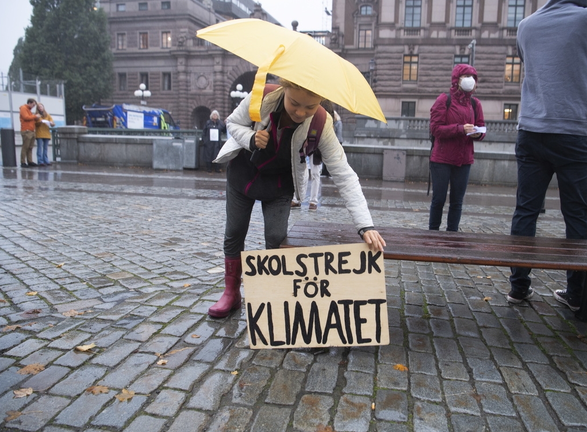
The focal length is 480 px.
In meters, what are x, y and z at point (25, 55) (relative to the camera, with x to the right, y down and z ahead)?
(-26.34, -15.73, 46.95)

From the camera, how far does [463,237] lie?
331 cm

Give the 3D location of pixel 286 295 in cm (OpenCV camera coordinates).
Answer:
(-4, 45, 268)

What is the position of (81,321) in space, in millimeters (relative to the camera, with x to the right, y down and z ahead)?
(-1353, 677, 3062)

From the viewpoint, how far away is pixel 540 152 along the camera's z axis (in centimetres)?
333

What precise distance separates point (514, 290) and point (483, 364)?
3.97 feet

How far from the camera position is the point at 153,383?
2348mm

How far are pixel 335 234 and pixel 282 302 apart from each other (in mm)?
652

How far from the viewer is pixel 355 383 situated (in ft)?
7.88

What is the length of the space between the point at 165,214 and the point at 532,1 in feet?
134

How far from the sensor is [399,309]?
345 centimetres

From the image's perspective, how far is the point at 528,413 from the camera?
2.17 metres

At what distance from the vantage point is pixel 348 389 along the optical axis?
7.67ft

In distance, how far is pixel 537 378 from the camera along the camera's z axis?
8.13 ft

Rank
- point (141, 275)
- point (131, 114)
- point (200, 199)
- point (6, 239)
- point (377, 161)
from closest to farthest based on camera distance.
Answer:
point (141, 275), point (6, 239), point (200, 199), point (377, 161), point (131, 114)

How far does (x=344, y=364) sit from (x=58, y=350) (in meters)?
1.59

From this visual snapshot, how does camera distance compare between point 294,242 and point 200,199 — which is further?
point 200,199

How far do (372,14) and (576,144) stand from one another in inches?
1813

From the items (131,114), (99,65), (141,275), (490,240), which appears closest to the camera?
(490,240)

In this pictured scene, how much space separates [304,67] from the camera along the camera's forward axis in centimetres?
214

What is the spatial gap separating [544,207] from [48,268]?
27.0ft

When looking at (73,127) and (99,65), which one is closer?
(73,127)

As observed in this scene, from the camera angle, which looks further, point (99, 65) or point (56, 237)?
point (99, 65)
